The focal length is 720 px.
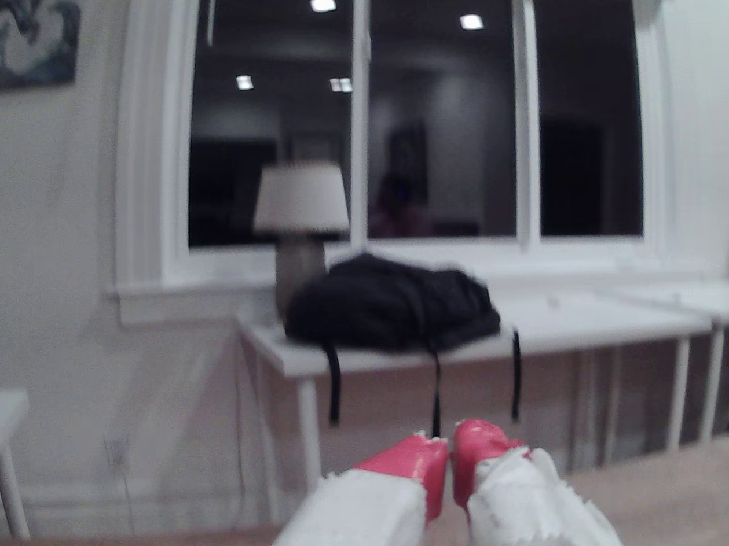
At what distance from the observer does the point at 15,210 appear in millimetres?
1198

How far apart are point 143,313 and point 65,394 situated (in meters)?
0.227

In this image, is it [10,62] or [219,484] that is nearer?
[10,62]

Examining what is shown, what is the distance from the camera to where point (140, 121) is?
126.7cm

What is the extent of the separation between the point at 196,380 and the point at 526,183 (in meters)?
0.829

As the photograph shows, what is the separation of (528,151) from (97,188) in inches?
36.62

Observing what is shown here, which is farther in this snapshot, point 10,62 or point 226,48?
point 226,48

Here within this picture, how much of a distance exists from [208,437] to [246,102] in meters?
0.661

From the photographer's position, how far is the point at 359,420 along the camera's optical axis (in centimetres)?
135.7

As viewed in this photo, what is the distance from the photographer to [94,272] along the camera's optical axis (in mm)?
1254

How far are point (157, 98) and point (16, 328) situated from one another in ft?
1.695

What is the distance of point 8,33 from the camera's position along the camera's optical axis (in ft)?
3.826

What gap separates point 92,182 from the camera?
1.246 meters

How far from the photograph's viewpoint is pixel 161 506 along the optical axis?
1.317m

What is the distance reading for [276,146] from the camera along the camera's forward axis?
1.379 m

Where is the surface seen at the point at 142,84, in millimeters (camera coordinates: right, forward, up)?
(-426, 1263, 364)

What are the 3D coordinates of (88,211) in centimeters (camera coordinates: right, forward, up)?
(-51.7, 124.6, 11.8)

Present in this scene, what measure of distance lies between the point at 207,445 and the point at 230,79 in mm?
721

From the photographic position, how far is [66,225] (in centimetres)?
123.4

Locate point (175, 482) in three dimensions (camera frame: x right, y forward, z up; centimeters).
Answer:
(-37.8, 132.4, -41.3)
